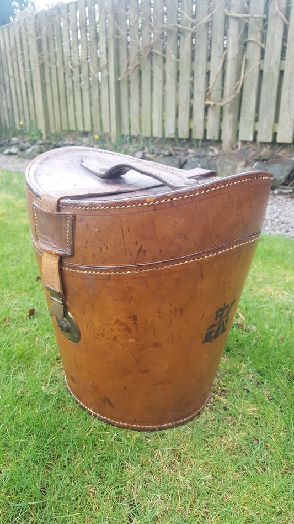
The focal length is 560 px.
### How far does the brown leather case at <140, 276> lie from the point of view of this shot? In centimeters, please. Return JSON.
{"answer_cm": 55.1}

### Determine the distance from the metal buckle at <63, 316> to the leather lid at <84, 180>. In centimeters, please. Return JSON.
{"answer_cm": 18.3}

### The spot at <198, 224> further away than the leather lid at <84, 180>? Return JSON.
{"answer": false}

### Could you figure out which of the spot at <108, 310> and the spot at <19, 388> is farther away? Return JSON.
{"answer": "spot at <19, 388>"}

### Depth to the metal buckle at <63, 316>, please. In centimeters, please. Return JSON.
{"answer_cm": 60.9}

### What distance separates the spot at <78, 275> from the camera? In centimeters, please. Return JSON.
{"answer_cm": 57.3}

